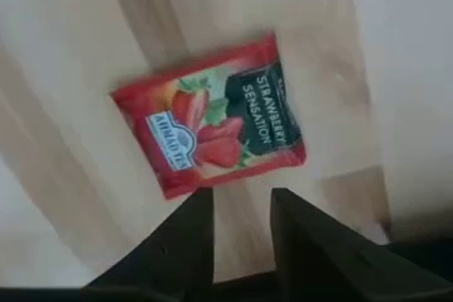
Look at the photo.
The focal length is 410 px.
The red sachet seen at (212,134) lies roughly 3.3 in from the fingertips.
